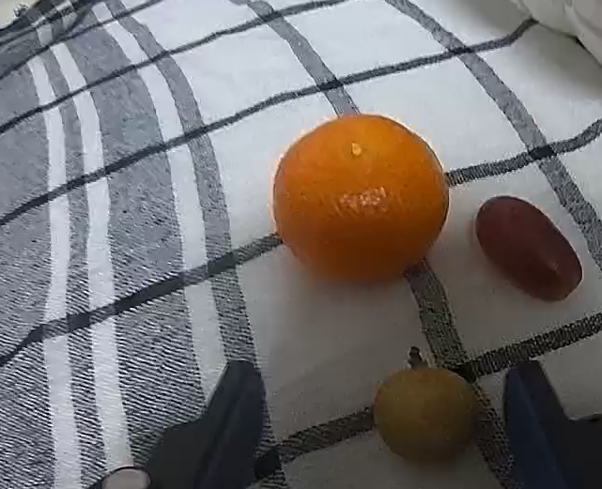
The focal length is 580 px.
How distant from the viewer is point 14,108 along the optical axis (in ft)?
0.83

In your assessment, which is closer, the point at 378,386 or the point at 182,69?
the point at 378,386

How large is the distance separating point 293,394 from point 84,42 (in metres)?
0.22

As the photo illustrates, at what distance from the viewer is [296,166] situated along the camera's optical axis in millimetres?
146

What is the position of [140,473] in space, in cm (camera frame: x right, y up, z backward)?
(-2.5, -3.5, -8.2)

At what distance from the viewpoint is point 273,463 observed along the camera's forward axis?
0.13 meters

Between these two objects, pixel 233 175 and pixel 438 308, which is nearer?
pixel 438 308

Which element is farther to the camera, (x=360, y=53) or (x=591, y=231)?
(x=360, y=53)

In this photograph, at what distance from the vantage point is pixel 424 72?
0.688ft

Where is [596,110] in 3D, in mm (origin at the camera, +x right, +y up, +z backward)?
(104, 48, -183)

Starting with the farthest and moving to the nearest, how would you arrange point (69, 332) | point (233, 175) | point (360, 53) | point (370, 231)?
point (360, 53) → point (233, 175) → point (69, 332) → point (370, 231)

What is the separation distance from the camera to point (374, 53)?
8.74 inches

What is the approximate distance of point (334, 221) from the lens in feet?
0.46

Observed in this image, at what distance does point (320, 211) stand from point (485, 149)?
7.2 cm

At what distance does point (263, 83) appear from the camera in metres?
0.22

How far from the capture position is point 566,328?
13.8cm

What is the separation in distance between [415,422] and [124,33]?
0.788 ft

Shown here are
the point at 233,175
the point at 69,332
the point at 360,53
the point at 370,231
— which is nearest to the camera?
the point at 370,231

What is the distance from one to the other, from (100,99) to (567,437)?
22.5 centimetres

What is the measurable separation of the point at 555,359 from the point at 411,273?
0.151 ft

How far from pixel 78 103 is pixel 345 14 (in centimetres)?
12.6

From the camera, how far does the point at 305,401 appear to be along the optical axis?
0.464 ft

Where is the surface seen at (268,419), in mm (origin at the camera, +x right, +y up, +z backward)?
(-9, -44, -140)
